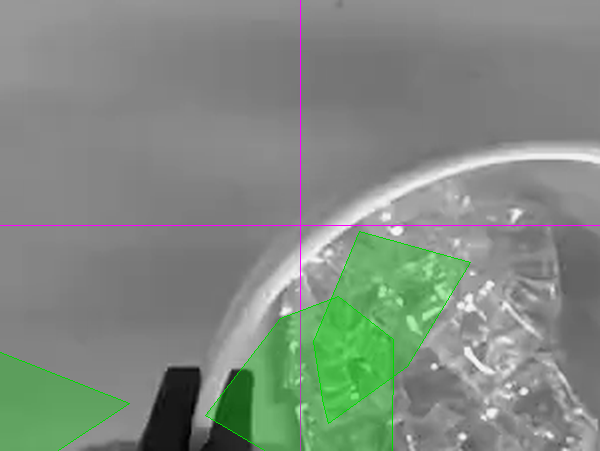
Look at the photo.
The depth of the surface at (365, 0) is 27.5 cm.
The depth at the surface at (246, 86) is 27.7 cm.
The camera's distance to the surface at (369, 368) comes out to 19.6 cm.
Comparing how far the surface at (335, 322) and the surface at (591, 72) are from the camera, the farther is the surface at (591, 72).
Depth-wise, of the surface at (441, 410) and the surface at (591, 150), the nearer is the surface at (591, 150).
